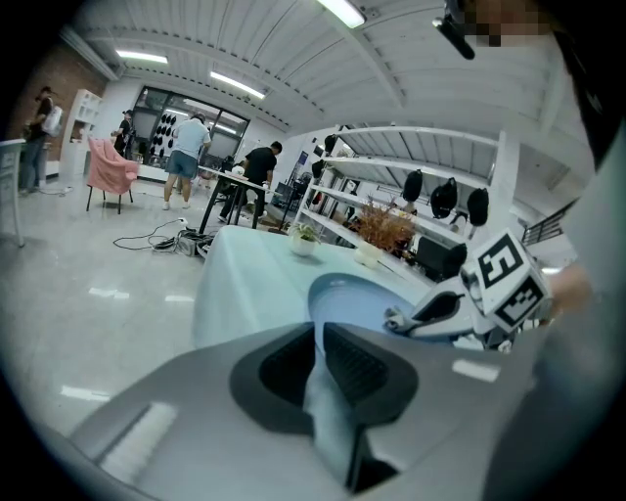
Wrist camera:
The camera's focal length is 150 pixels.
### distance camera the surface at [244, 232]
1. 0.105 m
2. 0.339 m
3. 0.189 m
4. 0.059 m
2

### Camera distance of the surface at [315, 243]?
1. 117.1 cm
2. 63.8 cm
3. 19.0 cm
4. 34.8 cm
4

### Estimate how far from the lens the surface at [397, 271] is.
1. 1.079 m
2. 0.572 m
1

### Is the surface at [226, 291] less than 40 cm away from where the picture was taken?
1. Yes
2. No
1

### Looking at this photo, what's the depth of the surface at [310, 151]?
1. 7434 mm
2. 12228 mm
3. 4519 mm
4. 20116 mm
3

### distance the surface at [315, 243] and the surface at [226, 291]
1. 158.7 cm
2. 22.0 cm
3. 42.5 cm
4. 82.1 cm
2

